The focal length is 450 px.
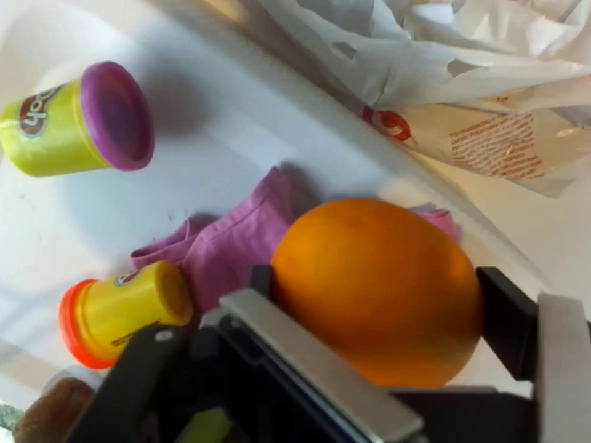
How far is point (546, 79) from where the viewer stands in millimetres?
272

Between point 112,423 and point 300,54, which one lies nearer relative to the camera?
point 112,423

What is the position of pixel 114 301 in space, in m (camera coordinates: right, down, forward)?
(-0.095, 0.042, 0.235)

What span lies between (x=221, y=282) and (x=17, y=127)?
4.88 inches

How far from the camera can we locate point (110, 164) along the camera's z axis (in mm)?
202

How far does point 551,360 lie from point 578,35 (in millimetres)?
237

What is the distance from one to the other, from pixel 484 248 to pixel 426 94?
0.111 m

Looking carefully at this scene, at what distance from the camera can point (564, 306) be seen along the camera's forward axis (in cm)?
13.0

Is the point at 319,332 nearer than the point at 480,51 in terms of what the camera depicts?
Yes

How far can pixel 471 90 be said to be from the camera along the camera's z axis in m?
0.292

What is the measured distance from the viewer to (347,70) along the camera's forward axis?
0.299 m

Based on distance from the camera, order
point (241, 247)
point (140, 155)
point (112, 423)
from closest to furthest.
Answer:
point (112, 423) → point (140, 155) → point (241, 247)

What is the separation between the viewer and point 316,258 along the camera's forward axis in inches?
5.44

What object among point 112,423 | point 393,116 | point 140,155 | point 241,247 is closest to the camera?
point 112,423

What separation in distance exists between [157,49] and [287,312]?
152 mm

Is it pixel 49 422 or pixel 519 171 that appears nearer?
pixel 49 422

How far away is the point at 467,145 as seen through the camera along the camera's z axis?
1.183 feet

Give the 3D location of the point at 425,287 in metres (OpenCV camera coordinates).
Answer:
(0.038, 0.019, 0.133)

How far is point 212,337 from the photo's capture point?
0.380ft

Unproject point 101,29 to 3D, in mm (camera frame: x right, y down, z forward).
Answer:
(-92, -91, 214)

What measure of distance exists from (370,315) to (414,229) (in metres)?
0.034

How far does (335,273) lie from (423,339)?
0.031m

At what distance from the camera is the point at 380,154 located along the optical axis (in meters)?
0.255
